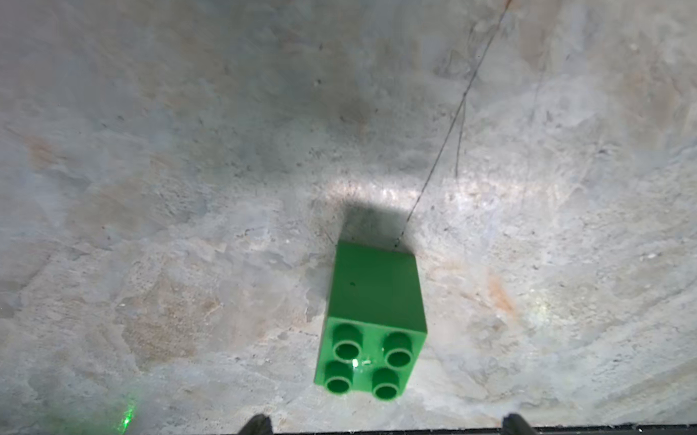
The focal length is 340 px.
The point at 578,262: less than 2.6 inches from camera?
nope
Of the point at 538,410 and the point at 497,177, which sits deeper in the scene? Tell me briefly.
The point at 538,410.
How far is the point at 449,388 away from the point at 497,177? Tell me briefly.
About 4.5 inches, straight-line.
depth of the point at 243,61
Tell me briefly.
About 4.2 inches from the camera.
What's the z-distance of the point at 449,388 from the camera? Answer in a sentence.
The point at 449,388 sits about 6.9 inches away.
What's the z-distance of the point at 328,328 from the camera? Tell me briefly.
4.2 inches.
